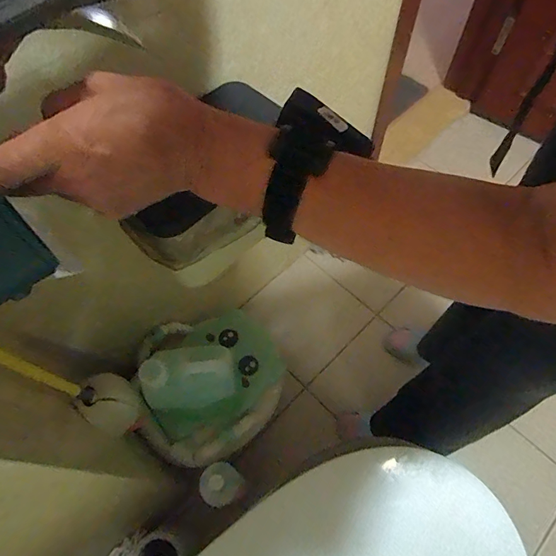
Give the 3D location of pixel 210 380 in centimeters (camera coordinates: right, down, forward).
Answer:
(-11.5, 17.4, 65.6)

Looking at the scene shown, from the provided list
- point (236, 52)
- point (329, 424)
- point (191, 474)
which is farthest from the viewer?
point (329, 424)

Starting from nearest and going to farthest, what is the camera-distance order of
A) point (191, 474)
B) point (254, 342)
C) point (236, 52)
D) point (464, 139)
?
point (236, 52), point (191, 474), point (254, 342), point (464, 139)

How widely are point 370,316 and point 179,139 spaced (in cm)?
98.7

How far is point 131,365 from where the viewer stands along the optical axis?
32.51 inches

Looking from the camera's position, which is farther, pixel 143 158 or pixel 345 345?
pixel 345 345

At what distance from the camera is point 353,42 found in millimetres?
732

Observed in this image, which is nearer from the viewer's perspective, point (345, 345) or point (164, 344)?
point (164, 344)

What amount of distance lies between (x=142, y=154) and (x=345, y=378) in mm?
928

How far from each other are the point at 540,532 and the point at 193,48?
3.941 feet

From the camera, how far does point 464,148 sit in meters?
1.556

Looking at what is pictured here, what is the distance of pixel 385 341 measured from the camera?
42.94 inches

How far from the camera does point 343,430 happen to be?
0.951 m

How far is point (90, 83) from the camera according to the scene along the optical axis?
219mm

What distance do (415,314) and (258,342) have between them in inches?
18.02

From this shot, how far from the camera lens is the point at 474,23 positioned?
1.428 meters

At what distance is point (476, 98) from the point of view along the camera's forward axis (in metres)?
1.528

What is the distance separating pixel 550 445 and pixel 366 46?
3.576ft

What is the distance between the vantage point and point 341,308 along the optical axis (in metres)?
1.161

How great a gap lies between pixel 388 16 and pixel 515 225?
2.378ft

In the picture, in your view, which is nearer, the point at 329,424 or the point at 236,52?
the point at 236,52

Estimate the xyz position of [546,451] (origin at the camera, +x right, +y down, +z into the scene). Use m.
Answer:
(0.713, 0.459, 1.025)

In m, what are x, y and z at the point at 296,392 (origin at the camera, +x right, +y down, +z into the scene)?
(0.049, 0.304, 1.028)
